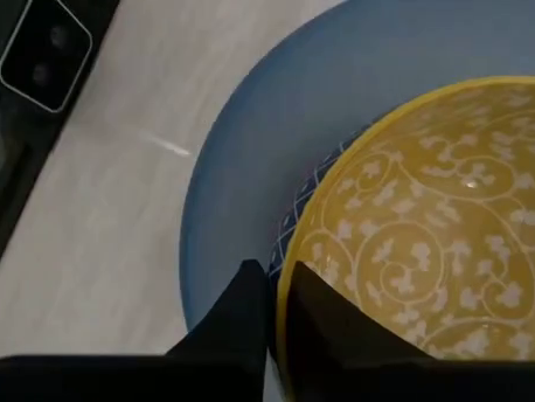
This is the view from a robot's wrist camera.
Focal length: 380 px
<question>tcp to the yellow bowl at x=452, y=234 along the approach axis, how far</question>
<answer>Around 2.9cm to go.</answer>
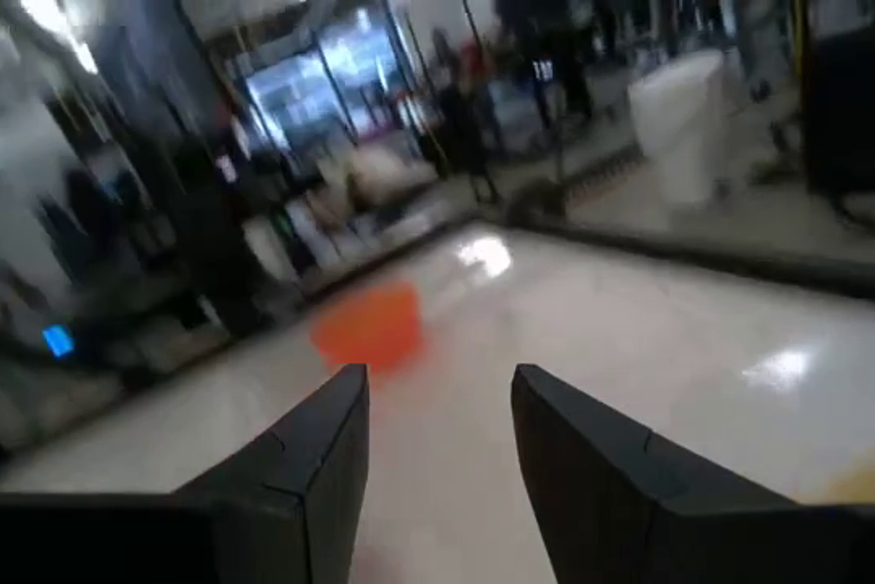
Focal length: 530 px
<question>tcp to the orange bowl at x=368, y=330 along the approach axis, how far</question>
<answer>Around 40.4cm to go.</answer>
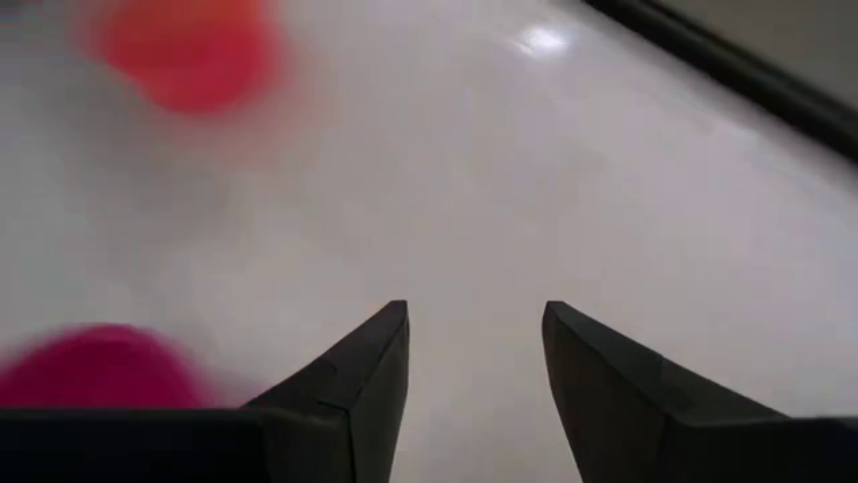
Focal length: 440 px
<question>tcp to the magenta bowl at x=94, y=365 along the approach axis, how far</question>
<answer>Around 5.3cm to go.</answer>
